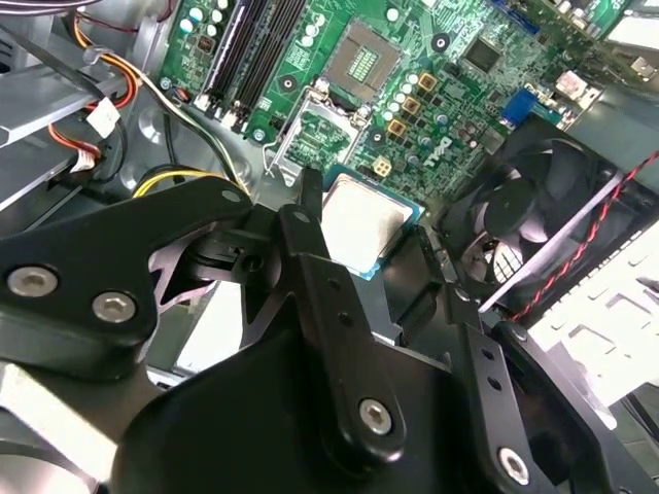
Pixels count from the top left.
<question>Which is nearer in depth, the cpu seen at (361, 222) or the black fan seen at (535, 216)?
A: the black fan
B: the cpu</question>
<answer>B: the cpu</answer>
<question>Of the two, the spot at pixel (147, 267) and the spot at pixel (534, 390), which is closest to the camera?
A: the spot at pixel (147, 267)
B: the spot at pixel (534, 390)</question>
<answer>A: the spot at pixel (147, 267)</answer>
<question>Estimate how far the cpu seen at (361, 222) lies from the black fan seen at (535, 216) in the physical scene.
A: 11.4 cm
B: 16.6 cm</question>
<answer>A: 11.4 cm</answer>
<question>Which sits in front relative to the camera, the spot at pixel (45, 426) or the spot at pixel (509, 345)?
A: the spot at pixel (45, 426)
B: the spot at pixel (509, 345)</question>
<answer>A: the spot at pixel (45, 426)</answer>
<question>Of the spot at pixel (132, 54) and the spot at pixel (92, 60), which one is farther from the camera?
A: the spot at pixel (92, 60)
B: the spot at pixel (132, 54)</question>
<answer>B: the spot at pixel (132, 54)</answer>
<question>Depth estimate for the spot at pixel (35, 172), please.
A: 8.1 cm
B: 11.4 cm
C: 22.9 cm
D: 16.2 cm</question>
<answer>C: 22.9 cm</answer>
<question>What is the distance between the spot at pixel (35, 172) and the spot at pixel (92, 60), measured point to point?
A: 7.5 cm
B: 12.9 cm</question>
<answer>A: 7.5 cm</answer>
